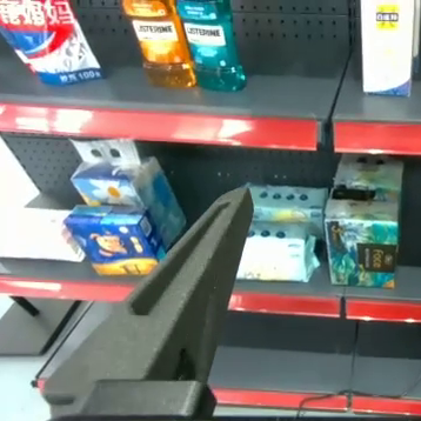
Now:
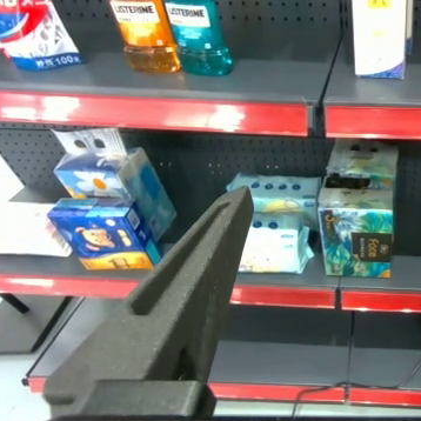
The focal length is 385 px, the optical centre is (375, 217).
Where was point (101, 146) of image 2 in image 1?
[117, 155]
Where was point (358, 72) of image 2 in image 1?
[366, 89]
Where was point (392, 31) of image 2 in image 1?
[399, 50]
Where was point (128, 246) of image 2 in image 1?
[140, 252]
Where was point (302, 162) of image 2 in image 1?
[310, 175]
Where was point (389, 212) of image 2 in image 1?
[394, 223]
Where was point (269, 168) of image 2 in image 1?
[277, 178]
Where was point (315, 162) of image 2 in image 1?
[323, 176]
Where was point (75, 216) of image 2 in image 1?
[90, 223]
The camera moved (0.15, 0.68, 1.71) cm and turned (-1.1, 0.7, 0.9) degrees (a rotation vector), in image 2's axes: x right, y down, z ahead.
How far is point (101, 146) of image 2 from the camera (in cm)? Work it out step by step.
In image 1: (117, 155)
Lens distortion: small
Corrected for the turn = (117, 155) rotated by (1.1, -0.7, -0.9) degrees = (108, 151)
Disparity in x = 108 - 101 = 7 px, too small to triangulate
Depth ≈ 73.0 cm
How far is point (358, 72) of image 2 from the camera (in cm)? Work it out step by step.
In image 1: (366, 89)
Lens distortion: small
Corrected for the turn = (366, 89) rotated by (1.1, -0.7, -0.9) degrees = (359, 81)
Disparity in y = 81 - 72 = 9 px, too small to triangulate
Depth ≈ 54.8 cm
